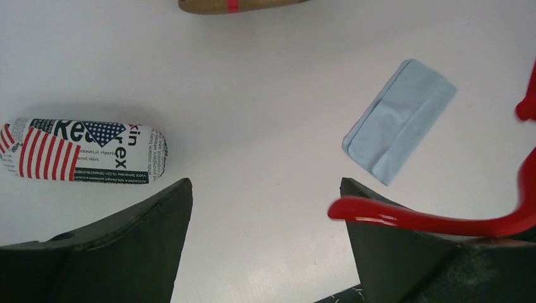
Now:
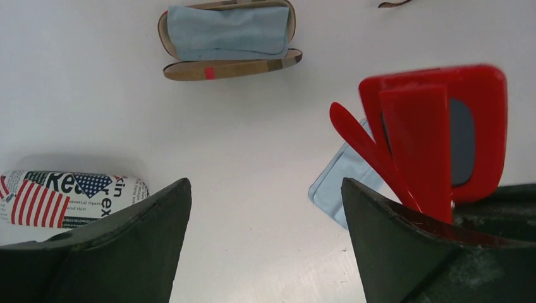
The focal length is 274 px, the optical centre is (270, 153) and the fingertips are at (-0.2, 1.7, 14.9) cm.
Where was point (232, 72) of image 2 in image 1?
[259, 1]
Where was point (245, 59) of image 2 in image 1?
out of view
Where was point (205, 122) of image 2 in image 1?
[226, 65]
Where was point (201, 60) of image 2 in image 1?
out of view
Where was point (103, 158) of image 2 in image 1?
[113, 105]
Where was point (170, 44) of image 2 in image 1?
out of view
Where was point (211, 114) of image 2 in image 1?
[233, 56]
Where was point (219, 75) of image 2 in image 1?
[243, 5]
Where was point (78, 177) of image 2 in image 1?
[88, 124]
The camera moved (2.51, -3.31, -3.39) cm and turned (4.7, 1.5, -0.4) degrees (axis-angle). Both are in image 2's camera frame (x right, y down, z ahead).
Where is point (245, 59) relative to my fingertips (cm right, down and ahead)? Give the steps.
Same point in image 1: out of view, so can't triangulate
Estimated depth ≈ 33.4 cm
Right of the camera ≈ -3.0 cm
Down from the camera ≈ -11.7 cm
Offset = (right, down, depth) - fingertips = (-3.0, -11.7, 33.4) - (-0.2, 1.7, 14.9) = (-2.8, -13.4, 18.5) cm
Between the fingers? no
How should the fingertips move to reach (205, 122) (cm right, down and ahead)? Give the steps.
Same point in image 1: (226, 65)
Lens distortion: small
With the camera's turn undone = (226, 65) rotated by (-4.7, -1.5, 0.4) degrees = (220, 89)
Shift in y = 89 - 122 = -33 px
Pixels from centre = 89 - 153 = -64 px
Depth = (focal length * move down - pixels from centre * move ahead) / shift = (274 * (-3.31) - (-64) * (-3.39)) / (-33) = (-906.94 - 216.96) / (-33) = -1123.9 / (-33) = 34.1 cm
Right of the camera ≈ -8.0 cm
Down from the camera ≈ -4.0 cm
Offset = (right, down, depth) - fingertips = (-8.0, -4.0, 34.1) - (-0.2, 1.7, 14.9) = (-7.8, -5.7, 19.2) cm
Between the fingers? no
